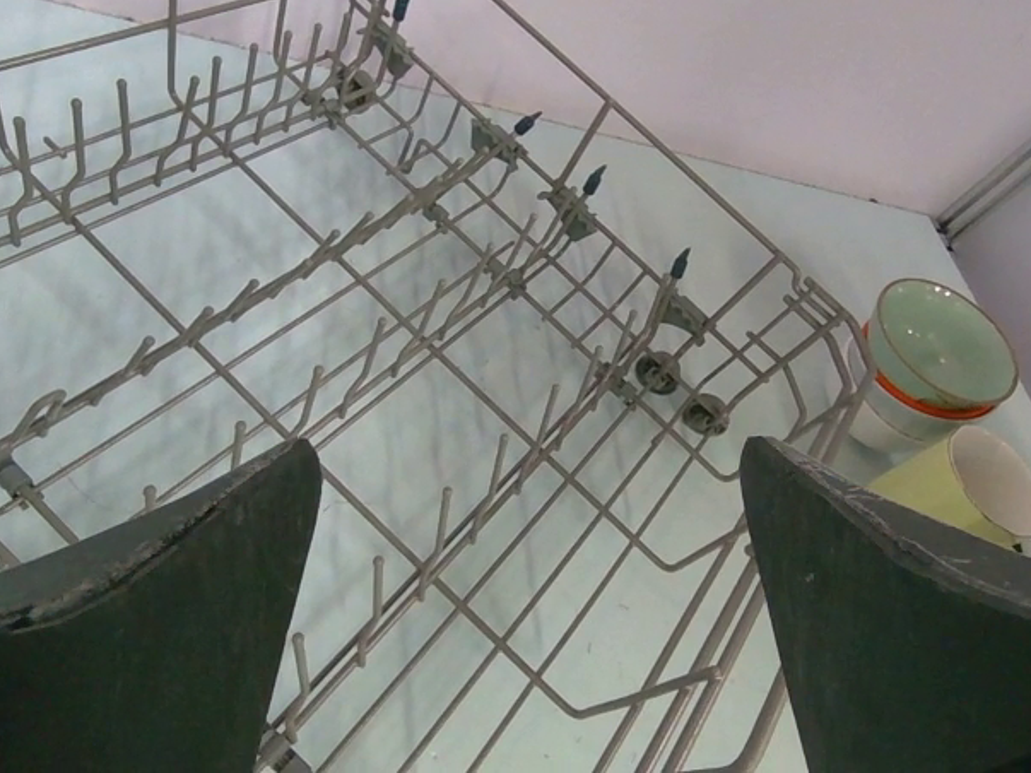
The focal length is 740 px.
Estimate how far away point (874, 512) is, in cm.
9.9
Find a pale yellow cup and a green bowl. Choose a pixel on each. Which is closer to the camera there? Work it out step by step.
Pale yellow cup: at (965, 481), depth ~ 50.4 cm
Green bowl: at (939, 346), depth ~ 59.1 cm
Depths: 50.4 < 59.1
Answer: pale yellow cup
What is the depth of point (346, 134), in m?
0.586
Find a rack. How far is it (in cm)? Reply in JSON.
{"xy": [406, 289], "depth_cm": 52.5}
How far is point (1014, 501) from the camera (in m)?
0.502
